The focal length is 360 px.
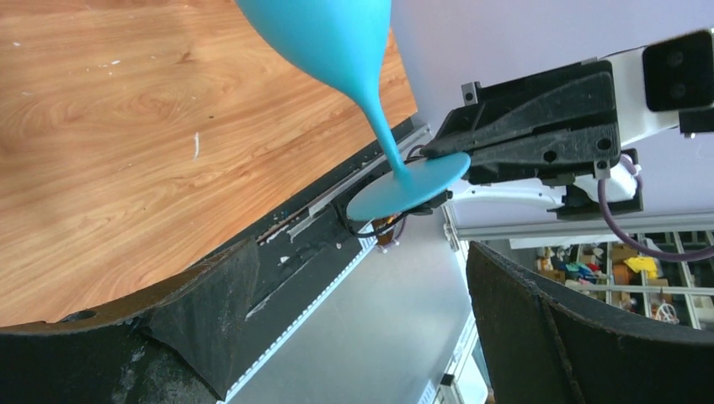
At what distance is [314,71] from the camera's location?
6.93 inches

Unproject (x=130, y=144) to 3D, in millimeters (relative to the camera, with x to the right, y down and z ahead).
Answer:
(-228, -60, 352)

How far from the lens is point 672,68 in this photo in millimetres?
207

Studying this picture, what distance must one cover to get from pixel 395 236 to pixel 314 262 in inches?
8.89

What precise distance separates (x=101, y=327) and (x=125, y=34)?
1.315ft

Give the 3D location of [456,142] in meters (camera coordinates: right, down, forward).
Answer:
(0.055, -0.037, 0.213)

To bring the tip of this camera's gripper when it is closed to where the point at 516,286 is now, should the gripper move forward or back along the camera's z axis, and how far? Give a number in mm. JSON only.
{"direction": "back", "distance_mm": 50}

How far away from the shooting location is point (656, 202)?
28.01 inches

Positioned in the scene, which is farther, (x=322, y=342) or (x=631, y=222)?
(x=631, y=222)

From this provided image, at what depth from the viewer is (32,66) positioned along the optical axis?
0.982ft

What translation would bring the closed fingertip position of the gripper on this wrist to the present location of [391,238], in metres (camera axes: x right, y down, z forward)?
(0.056, 0.046, 0.549)

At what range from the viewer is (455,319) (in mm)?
895

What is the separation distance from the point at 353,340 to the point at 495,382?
50.1 cm

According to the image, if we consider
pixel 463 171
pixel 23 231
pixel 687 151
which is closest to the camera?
pixel 463 171

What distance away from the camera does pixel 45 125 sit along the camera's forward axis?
0.302 meters

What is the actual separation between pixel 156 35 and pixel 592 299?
45.1cm

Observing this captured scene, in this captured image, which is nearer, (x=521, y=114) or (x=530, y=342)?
(x=530, y=342)

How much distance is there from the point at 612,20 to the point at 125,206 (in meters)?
0.772

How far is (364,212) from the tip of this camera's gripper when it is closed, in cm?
4.0

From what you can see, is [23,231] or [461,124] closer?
[461,124]

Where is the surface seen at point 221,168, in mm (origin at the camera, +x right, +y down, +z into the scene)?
(-168, -43, 429)

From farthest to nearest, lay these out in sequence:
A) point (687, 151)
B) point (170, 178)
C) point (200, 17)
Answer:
point (687, 151) > point (200, 17) > point (170, 178)

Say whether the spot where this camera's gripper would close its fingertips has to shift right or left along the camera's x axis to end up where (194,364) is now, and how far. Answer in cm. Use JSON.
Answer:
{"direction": "left", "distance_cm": 4.2}

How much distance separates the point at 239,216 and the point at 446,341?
614mm

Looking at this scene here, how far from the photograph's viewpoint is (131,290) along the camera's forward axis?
34.1 cm

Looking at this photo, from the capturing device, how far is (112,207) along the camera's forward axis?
33.5 centimetres

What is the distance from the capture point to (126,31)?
35.9cm
